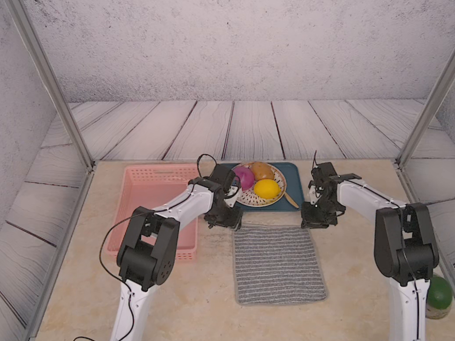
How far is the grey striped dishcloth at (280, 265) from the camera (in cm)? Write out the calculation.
Actual span ≈ 24.5 cm
Edges: (280, 225), (280, 305)
Span in pixels = 305 - 225 = 80 px
Focal length ≈ 330 px
Depth = focal length * actual span / span in pixels = 330 * 24.5 / 80 = 101.1 cm
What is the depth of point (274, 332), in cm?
84.4
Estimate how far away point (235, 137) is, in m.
1.187
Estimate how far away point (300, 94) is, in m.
1.063
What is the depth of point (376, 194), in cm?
69.5
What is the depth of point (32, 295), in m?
0.929
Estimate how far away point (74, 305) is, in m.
0.894
